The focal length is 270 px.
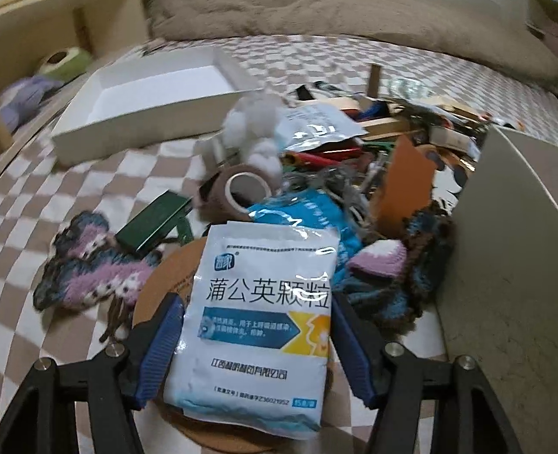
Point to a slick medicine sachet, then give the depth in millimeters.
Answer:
(258,322), 95 millimeters

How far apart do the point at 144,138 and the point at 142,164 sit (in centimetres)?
4.2

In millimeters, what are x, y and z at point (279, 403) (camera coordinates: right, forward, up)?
(2, 79, -62)

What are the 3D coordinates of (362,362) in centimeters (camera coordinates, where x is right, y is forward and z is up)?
(2.7, 7.2, -4.2)

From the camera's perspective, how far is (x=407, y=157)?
0.655ft

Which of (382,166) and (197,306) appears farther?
(382,166)

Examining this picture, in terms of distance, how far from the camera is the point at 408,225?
0.17 meters

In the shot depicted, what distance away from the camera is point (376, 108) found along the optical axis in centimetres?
27.9

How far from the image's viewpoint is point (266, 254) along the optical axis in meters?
0.11

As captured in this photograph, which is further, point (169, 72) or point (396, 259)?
point (169, 72)

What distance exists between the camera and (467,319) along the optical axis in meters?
0.12

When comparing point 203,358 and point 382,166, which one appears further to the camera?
point 382,166

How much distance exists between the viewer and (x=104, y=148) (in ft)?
0.81

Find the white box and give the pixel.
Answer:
(151, 105)

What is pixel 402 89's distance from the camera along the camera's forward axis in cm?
32.8

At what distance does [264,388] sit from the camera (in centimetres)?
8.2

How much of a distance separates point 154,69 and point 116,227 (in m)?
0.44

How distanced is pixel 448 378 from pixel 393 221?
12.5 cm

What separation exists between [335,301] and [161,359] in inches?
2.72
